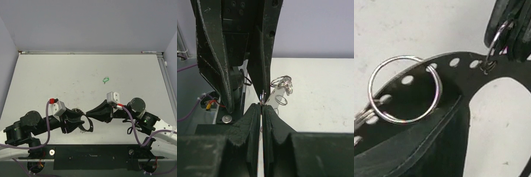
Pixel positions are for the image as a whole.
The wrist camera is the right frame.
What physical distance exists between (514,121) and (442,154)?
1.207 ft

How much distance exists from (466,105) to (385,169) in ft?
0.233

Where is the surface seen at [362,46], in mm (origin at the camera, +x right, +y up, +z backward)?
(-102, 56, -521)

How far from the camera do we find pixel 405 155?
9.1 centimetres

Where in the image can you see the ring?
(501, 34)

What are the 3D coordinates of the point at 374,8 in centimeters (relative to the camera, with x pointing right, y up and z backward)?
(-9.4, 11.4, -55.7)

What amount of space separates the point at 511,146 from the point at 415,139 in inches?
14.27

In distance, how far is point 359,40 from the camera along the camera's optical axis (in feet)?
1.728

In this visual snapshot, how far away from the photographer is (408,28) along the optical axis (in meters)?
0.540

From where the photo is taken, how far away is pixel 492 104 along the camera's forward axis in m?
0.479

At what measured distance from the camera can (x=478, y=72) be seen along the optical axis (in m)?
0.154

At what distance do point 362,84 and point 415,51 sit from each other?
0.082 meters

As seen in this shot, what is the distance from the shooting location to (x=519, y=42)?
5.61 inches

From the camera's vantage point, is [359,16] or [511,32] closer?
[511,32]

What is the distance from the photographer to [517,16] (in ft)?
0.471

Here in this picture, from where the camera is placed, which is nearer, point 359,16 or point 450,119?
point 450,119

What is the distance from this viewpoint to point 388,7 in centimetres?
55.9
